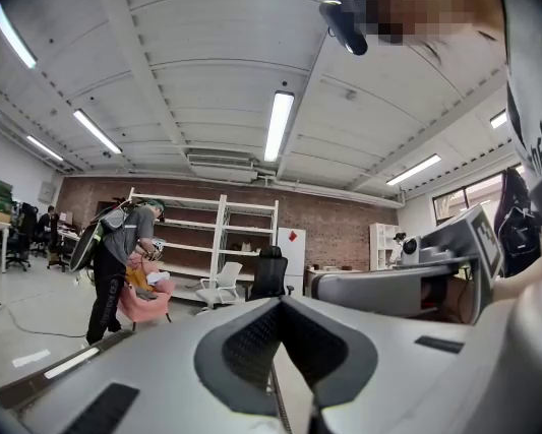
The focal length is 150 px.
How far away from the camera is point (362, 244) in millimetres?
3323

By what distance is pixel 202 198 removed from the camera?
2.975m

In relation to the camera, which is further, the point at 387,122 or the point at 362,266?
the point at 362,266

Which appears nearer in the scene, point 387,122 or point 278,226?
point 387,122

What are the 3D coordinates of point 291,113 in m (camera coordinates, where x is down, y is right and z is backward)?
(-1.301, 0.256, -1.709)

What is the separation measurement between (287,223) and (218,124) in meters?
2.180

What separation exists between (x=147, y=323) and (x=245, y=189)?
9.077 ft

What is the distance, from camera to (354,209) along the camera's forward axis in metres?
3.493

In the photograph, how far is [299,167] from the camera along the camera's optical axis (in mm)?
2928

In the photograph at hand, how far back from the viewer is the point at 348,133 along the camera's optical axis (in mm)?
1911

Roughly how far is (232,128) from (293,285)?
259.3cm

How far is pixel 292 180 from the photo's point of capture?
3448mm

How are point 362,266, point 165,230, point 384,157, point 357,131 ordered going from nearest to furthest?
point 357,131 → point 384,157 → point 165,230 → point 362,266

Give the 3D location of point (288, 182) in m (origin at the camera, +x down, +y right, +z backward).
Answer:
(-0.702, 0.351, -3.048)

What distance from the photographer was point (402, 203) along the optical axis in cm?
335.4

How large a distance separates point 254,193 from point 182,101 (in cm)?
208.8

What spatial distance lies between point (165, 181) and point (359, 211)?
181.13 inches

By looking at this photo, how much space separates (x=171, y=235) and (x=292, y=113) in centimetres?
290.7

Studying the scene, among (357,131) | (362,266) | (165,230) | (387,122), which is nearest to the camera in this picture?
(387,122)

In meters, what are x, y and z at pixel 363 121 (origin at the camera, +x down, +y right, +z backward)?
(-1.256, 1.205, -1.647)

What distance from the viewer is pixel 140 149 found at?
2306 mm

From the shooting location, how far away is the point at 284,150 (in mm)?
2361

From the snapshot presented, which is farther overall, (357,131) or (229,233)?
(229,233)
